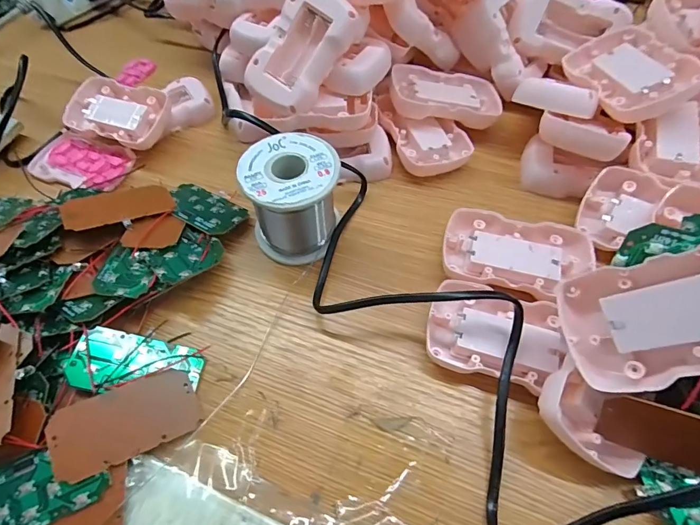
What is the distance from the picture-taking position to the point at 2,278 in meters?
0.25

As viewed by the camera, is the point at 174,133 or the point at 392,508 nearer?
the point at 392,508

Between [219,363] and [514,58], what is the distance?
322mm

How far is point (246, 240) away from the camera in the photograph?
304mm

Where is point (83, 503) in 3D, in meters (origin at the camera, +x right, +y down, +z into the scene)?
(-0.135, 0.121, 0.199)

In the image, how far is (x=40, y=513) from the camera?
195mm

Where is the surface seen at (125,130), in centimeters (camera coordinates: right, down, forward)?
(-18.9, -11.1, 33.5)

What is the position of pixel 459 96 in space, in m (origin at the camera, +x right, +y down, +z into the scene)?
(0.087, -0.133, 0.342)

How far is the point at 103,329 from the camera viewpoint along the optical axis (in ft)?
0.81

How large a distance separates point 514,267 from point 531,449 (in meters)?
0.10

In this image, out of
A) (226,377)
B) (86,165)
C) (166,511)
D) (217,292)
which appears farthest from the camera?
(86,165)

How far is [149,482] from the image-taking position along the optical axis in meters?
0.21

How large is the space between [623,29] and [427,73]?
146 mm

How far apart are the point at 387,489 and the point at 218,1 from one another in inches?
14.94

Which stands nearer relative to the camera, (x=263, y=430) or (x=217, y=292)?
(x=263, y=430)

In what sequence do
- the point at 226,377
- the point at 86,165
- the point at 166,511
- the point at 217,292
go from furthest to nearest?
the point at 86,165 → the point at 217,292 → the point at 226,377 → the point at 166,511

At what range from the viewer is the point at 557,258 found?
272 mm

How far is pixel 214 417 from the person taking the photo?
0.23 metres

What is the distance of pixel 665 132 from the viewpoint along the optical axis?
0.30 m

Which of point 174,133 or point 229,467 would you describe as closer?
point 229,467

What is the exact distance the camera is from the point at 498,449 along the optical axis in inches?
8.66

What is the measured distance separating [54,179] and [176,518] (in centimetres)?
29.1

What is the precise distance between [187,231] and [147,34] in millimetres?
363
